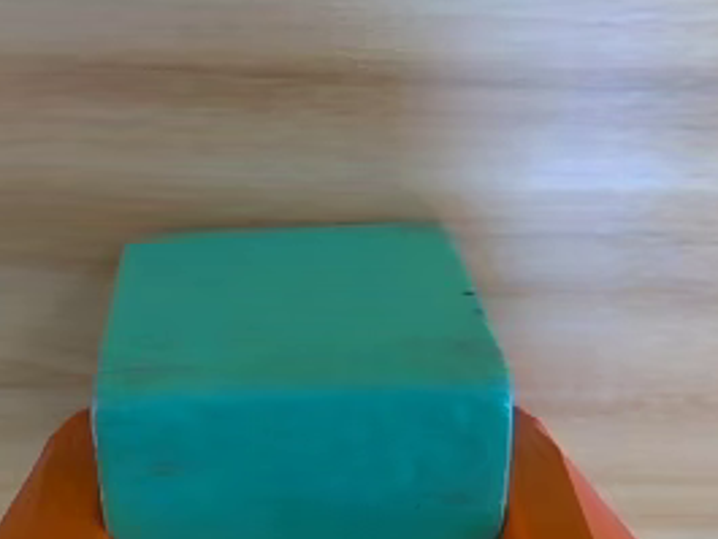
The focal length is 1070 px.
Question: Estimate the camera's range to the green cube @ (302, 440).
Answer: roughly 0.102m

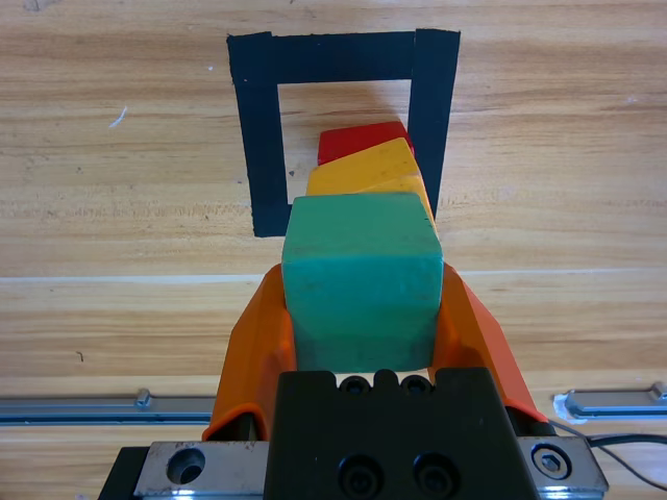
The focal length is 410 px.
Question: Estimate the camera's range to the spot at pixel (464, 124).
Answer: roughly 0.200m

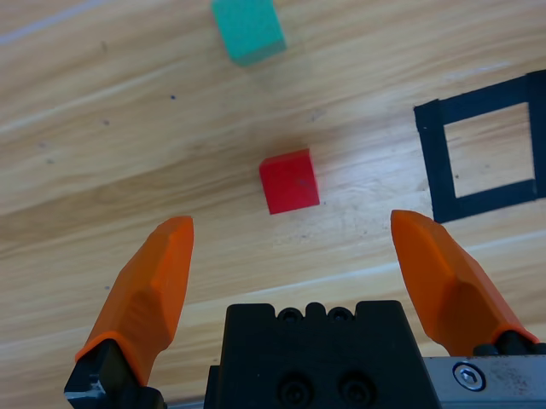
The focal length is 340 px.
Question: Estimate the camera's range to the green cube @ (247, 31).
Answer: roughly 0.228m

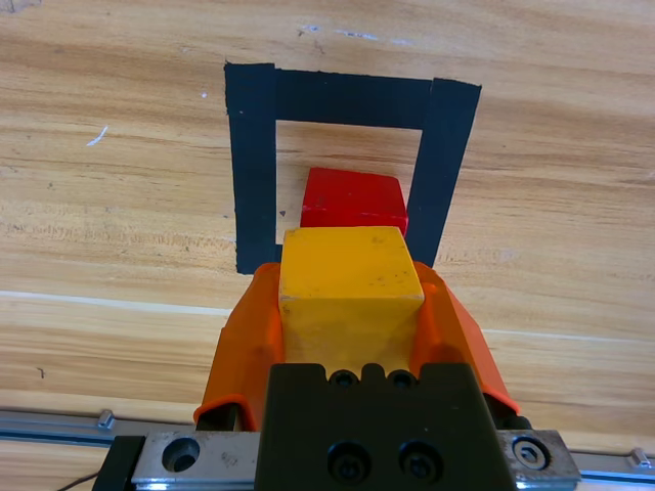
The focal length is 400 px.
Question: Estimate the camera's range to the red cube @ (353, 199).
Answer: roughly 0.156m

